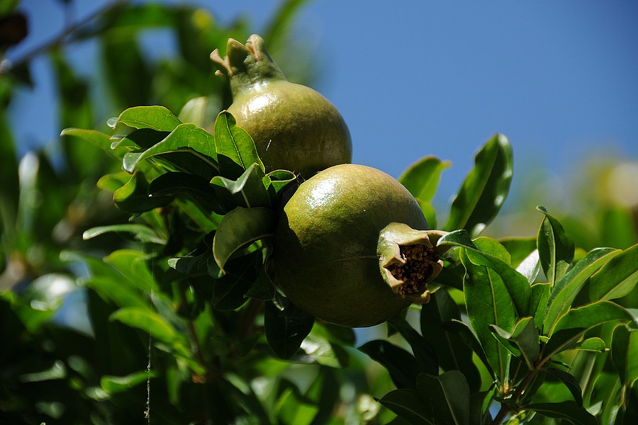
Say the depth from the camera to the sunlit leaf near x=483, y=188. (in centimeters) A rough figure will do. 52 cm
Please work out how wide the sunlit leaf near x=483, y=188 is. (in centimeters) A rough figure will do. 2 cm
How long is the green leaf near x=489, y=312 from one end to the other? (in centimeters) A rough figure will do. 6 cm
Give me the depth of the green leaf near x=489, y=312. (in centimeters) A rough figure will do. 44 cm
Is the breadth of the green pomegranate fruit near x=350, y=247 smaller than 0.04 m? no
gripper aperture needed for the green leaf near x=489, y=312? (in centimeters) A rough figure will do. 2 cm
